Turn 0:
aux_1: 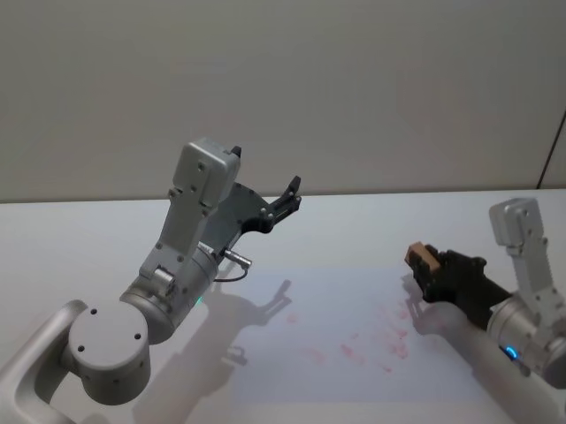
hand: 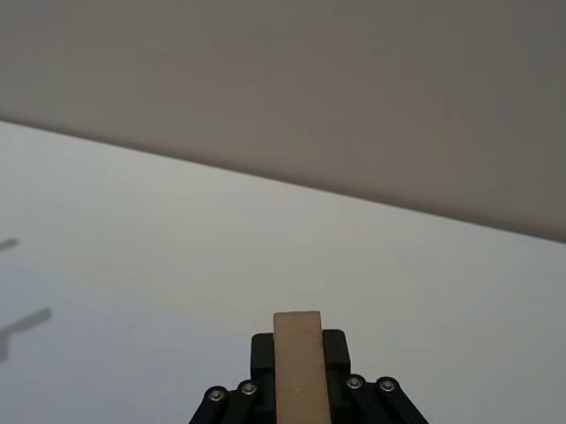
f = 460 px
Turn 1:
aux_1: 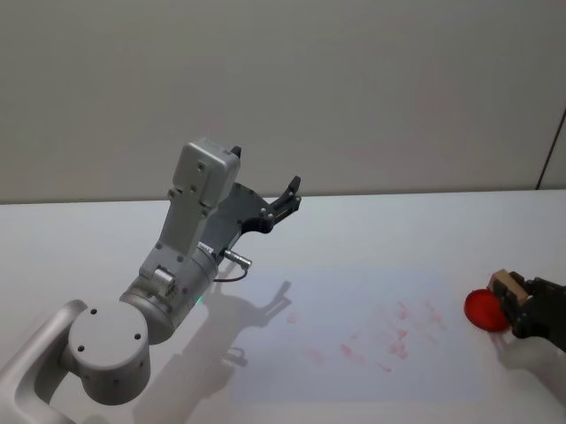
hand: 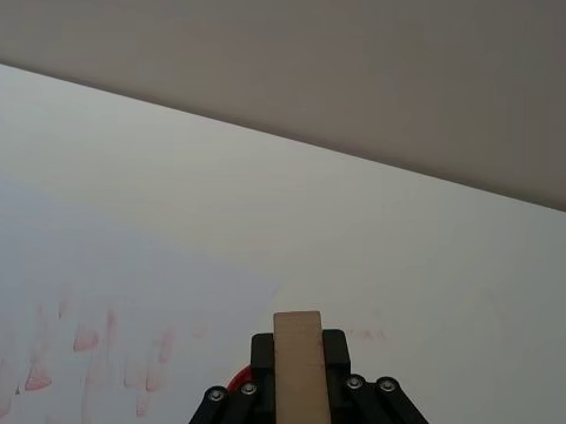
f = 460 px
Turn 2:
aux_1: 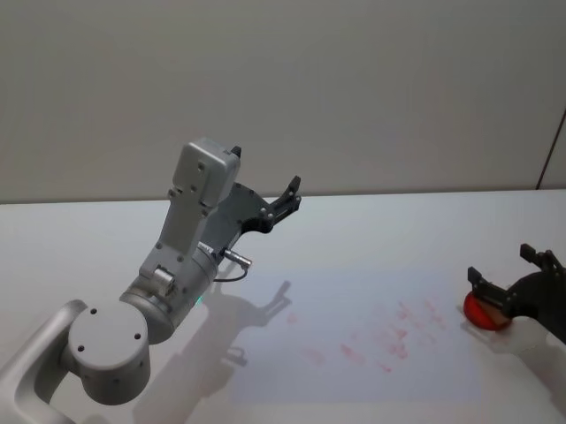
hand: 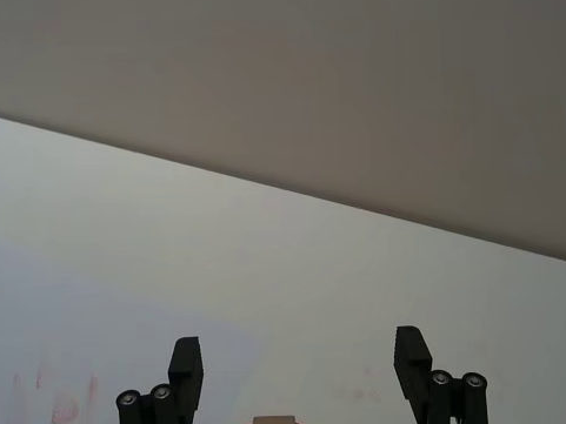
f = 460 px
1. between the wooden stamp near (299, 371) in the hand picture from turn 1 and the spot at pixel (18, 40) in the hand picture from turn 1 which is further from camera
The spot at pixel (18, 40) in the hand picture from turn 1.
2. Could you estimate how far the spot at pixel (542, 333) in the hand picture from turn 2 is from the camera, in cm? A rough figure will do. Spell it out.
Thirty-two centimetres.
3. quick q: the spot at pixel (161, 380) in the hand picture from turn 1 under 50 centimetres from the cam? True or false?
True.
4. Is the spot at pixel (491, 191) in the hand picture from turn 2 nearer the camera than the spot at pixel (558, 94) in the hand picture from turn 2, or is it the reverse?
The spot at pixel (558, 94) in the hand picture from turn 2.
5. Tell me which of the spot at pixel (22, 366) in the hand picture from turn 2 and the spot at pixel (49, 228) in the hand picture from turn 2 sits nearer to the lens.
The spot at pixel (22, 366) in the hand picture from turn 2.
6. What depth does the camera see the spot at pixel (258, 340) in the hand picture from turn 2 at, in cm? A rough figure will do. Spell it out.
Thirty centimetres.
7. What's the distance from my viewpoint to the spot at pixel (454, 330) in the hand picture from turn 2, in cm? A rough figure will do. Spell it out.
Thirty-one centimetres.
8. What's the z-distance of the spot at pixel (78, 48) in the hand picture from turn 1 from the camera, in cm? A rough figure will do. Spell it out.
Forty-six centimetres.
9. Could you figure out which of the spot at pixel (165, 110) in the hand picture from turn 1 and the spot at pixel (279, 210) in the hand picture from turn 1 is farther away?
The spot at pixel (165, 110) in the hand picture from turn 1.
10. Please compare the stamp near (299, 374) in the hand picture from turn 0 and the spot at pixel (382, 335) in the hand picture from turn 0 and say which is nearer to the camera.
The stamp near (299, 374) in the hand picture from turn 0.
